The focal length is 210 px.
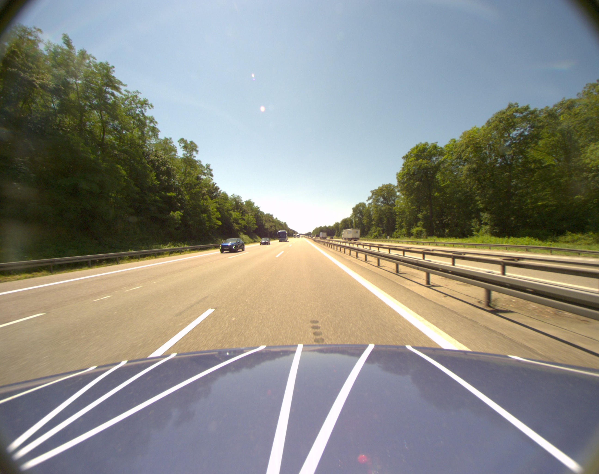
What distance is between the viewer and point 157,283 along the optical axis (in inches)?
321

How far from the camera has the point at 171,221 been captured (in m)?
27.9

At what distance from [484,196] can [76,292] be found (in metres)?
55.5

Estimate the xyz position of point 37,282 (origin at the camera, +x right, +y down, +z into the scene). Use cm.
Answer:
(-1159, 190, 926)

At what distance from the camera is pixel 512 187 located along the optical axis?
36642 mm

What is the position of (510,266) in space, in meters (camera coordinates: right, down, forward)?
(5.79, 0.75, 5.80)

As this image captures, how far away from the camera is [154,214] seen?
1047 inches

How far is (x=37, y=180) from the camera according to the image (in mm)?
14195

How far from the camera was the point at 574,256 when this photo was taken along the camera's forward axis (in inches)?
683

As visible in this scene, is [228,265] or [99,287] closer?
[99,287]

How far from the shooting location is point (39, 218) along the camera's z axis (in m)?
14.1

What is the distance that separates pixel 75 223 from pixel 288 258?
57.2 ft

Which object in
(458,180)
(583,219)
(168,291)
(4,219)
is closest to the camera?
(168,291)

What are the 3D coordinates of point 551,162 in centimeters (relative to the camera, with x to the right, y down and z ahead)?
(4877, -1496, 4090)

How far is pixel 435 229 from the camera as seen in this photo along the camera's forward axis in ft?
204

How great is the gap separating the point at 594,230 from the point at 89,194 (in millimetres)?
58921

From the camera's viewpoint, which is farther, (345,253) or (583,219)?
(583,219)

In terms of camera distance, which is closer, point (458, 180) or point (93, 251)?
point (93, 251)

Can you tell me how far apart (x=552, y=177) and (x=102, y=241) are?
58.1 m

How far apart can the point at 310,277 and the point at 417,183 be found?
66094 mm

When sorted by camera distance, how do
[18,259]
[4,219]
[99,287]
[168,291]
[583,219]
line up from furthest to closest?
[583,219], [4,219], [18,259], [99,287], [168,291]

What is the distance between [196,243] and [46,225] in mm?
17086

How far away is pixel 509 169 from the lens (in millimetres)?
35369
